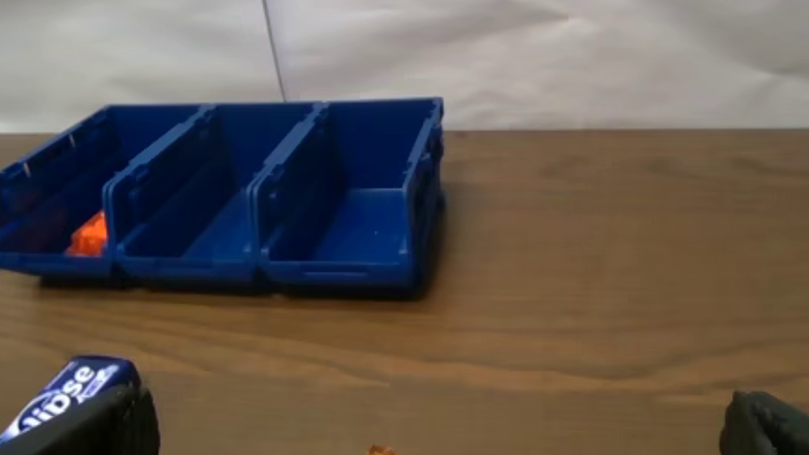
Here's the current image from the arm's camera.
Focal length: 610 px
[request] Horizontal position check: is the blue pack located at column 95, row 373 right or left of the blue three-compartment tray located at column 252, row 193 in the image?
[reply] left
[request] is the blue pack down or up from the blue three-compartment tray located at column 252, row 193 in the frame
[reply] down
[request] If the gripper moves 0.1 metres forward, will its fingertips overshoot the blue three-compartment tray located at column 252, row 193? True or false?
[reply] false
